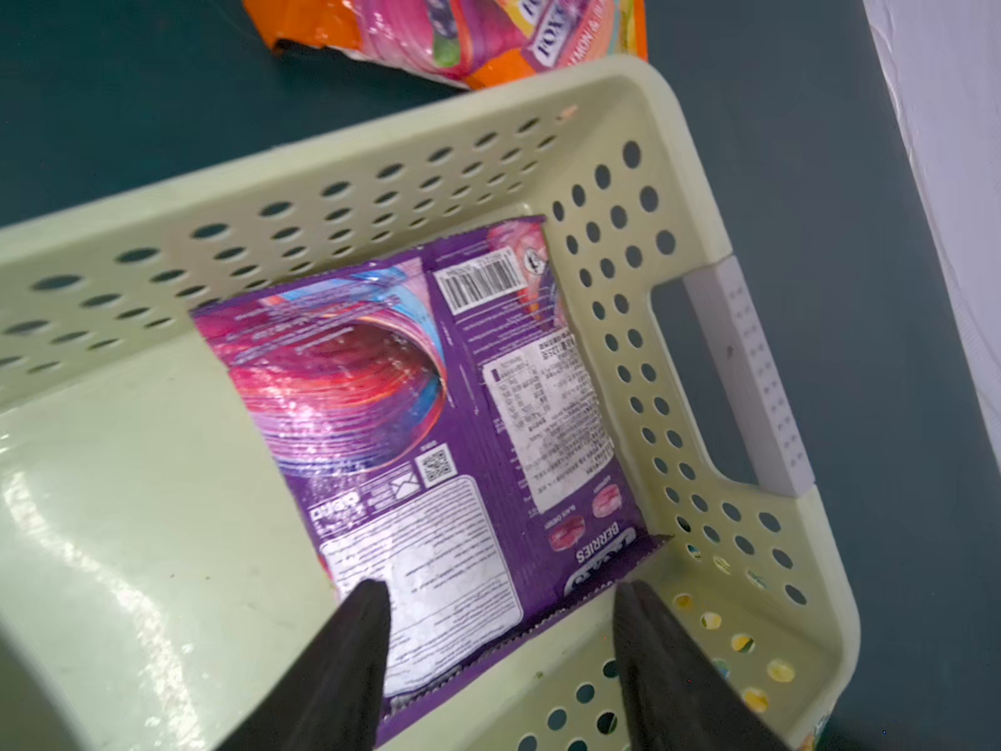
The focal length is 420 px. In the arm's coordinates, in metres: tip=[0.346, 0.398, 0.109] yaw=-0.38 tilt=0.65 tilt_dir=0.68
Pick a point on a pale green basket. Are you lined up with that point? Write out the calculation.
Pale green basket: pixel (336, 176)
Going straight down, the gripper lands at: (431, 525)
Gap right in the image ≈ -0.038 m
Gap up in the image ≈ 0.095 m
Image right, in the arm's axes = (cos(yaw), sin(yaw)) = (cos(-0.38), sin(-0.38)) = (0.929, -0.371)
Image up, in the arm's axes = (-sin(yaw), cos(yaw)) = (0.371, 0.929)
Move = gap right × image right + gap up × image up = -0.038 × (0.929, -0.371) + 0.095 × (0.371, 0.929) = (0.000, 0.102) m
Target = tip + move = (0.346, 0.398) + (0.000, 0.102) = (0.346, 0.500) m
Length of the move = √(0.000² + 0.102²) = 0.102 m
Lined up (within 0.02 m)? 0.102 ≥ 0.02, so no
